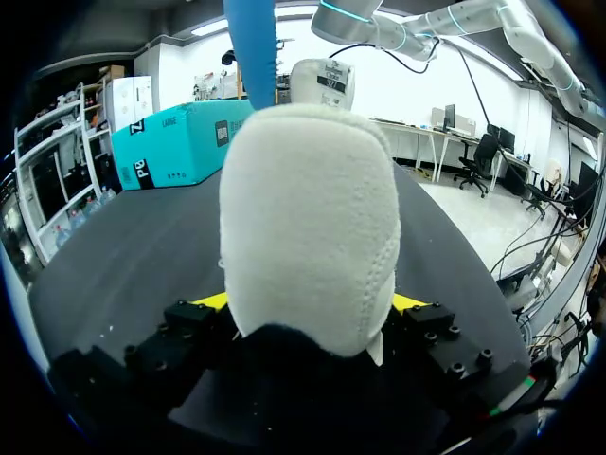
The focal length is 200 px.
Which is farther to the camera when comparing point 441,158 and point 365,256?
point 441,158

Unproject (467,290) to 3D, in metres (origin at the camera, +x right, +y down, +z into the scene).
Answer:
(0.139, 0.062, 0.128)

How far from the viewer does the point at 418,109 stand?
2.453 meters

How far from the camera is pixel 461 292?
0.128 meters

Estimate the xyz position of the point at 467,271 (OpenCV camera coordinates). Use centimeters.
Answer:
(15.5, 5.0, 14.7)

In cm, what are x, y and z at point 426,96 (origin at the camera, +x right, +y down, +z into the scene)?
(185.7, -198.7, 230.7)

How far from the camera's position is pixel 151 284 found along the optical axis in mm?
133

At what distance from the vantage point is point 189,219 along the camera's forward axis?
0.749 ft

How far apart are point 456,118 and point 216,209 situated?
3815 millimetres

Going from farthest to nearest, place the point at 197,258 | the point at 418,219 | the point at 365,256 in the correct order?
the point at 418,219 → the point at 197,258 → the point at 365,256

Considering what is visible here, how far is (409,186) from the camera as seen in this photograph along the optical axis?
0.322 meters

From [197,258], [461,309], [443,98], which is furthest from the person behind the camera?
[443,98]

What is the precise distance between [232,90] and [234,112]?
265.6 centimetres

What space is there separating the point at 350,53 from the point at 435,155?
78.08 inches

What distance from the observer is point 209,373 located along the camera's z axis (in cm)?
8.1

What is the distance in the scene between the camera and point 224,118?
38.9 centimetres

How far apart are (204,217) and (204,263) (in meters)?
0.089

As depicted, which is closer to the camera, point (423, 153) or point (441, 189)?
point (441, 189)

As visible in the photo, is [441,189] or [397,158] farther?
[397,158]

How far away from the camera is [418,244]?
7.32 inches

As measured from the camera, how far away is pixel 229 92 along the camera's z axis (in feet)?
7.655

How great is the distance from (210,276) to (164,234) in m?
0.112

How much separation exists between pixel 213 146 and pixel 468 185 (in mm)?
3533
